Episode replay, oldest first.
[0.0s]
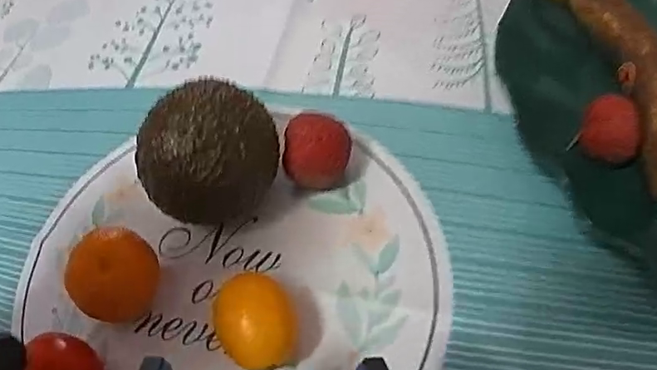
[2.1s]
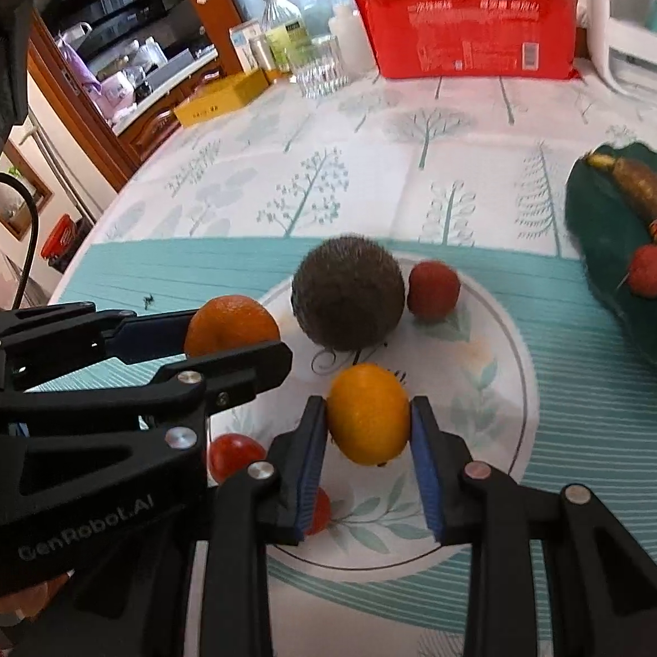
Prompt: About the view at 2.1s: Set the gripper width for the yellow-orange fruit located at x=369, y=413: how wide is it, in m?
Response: Best guess: 0.028m.

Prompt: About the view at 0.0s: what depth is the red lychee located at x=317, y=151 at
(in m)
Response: The red lychee located at x=317, y=151 sits about 0.208m away.

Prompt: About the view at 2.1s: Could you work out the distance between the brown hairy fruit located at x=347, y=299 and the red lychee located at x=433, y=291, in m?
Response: roughly 0.048m

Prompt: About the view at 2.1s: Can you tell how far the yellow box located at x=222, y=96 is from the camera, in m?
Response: Roughly 0.474m from the viewpoint.

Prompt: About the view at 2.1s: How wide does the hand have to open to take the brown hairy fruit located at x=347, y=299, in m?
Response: That'd be about 0.058m.

